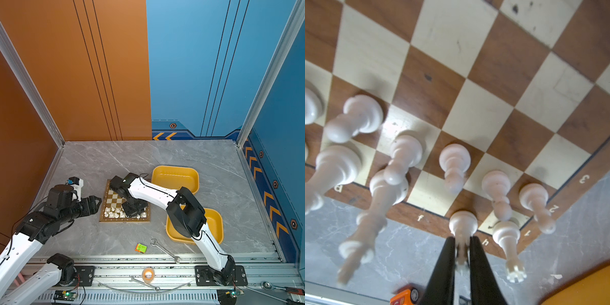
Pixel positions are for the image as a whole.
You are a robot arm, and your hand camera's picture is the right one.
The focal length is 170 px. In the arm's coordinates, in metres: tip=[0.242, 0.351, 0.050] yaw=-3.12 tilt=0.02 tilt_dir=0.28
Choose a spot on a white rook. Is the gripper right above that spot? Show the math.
White rook: pixel (507, 234)
Going straight down, the gripper lands at: (460, 229)
Offset right in the image ≈ 0.030 m
Offset up in the image ≈ -0.008 m
Image right, in the arm's axes = (cos(yaw), sin(yaw)) = (cos(-3.12), sin(-3.12)) = (-1.000, -0.022)
Image up, in the arm's axes = (-sin(yaw), cos(yaw)) = (0.022, -1.000)
Move = offset right × image right + offset up × image up = 0.030 × (-1.000, -0.022) + (-0.008) × (0.022, -1.000) = (-0.030, 0.007) m
New position = tip + move = (0.242, 0.351) + (-0.030, 0.007) = (0.212, 0.358) m
Distance to move = √((-0.030)² + 0.007²) = 0.031 m
Lined up (within 0.02 m)? 0.031 ≥ 0.02, so no
